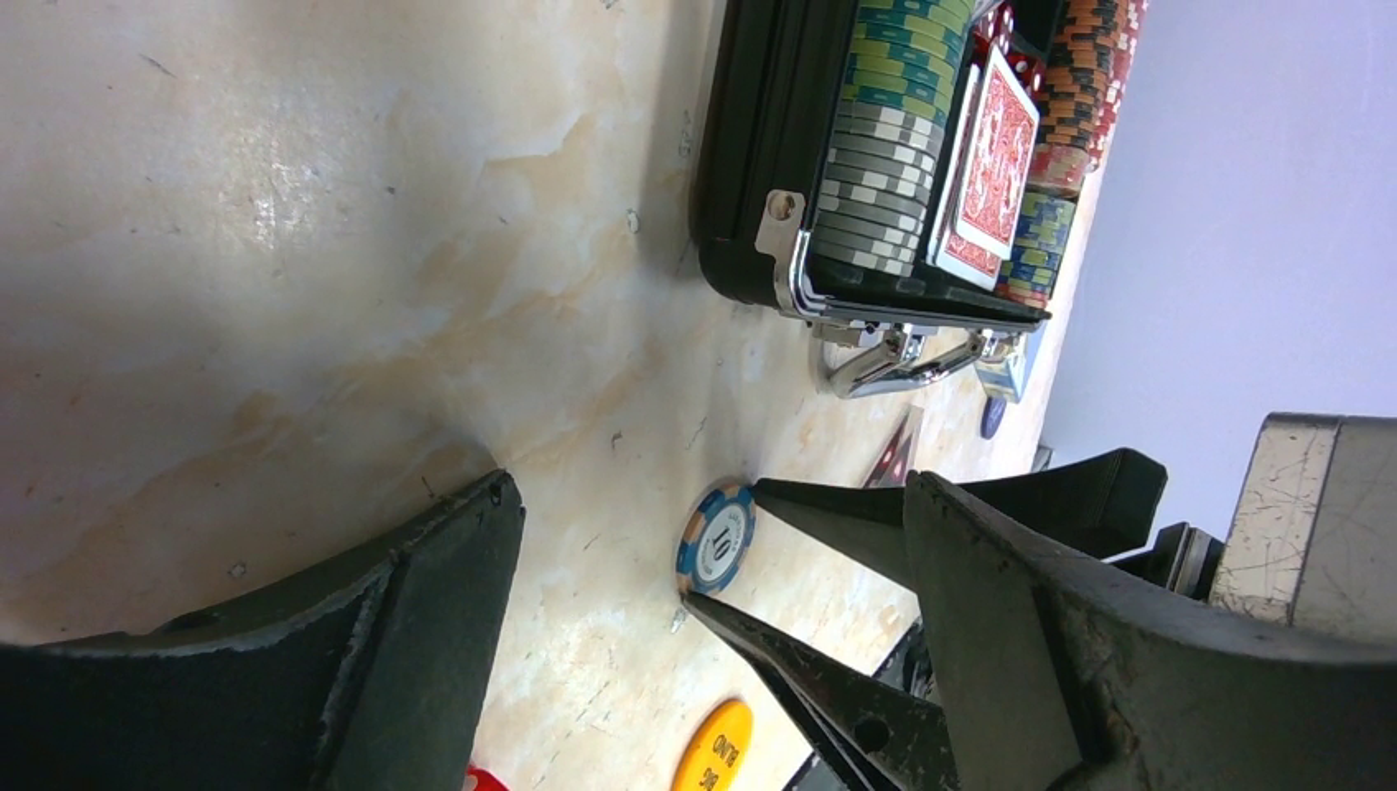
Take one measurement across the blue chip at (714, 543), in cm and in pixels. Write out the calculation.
Real size ~ 3.7 cm
Opposite edges: (694, 590), (740, 484)
Apparent size = sqrt((740 - 694)**2 + (590 - 484)**2) = 116 px
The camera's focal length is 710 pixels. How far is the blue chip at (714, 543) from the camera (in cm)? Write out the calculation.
Depth = focal length * real size / apparent size = 710 * 3.7 / 116 = 22.6 cm
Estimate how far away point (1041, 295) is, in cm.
32.5
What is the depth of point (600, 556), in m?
0.186
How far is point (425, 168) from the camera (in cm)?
11.9
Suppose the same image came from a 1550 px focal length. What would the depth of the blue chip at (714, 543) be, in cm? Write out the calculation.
Depth = focal length * real size / apparent size = 1550 * 3.7 / 116 = 49.4 cm
